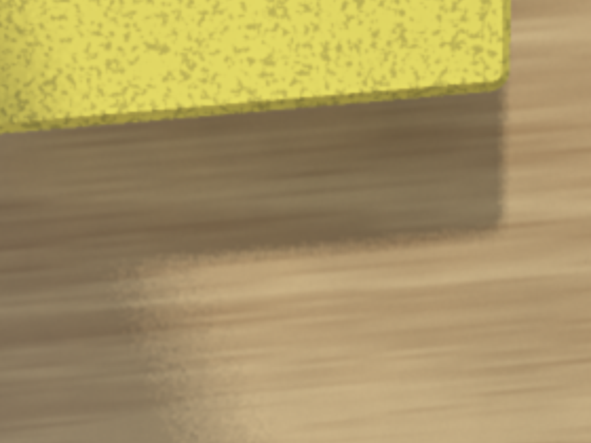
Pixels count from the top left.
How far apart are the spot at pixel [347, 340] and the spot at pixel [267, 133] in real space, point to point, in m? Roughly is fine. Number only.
0.05
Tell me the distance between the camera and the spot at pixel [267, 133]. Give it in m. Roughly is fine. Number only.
0.16
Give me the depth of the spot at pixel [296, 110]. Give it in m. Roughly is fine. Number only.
0.16
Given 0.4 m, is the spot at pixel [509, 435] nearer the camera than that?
Yes.
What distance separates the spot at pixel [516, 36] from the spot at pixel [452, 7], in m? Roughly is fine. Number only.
0.04
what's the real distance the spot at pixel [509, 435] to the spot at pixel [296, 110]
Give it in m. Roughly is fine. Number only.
0.10
